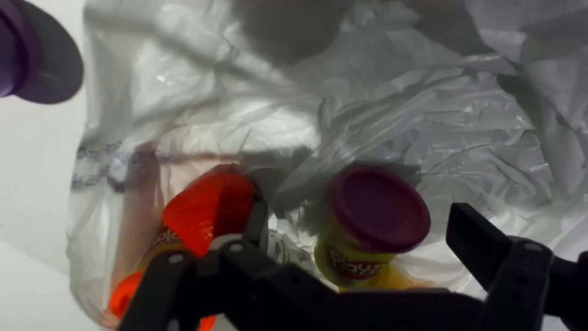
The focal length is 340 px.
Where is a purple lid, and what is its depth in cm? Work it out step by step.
Position in the image: (380, 210)
Endpoints: (337, 179), (422, 240)
Size in the image = √((422 - 337)² + (240 - 179)²) = 105 px
Real size ≈ 5.1 cm
Depth = focal length × real size / size in the image = 340 × 5.1 / 105 = 16.5 cm
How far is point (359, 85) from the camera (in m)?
0.154
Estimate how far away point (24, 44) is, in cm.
13.9
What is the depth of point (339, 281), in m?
0.185
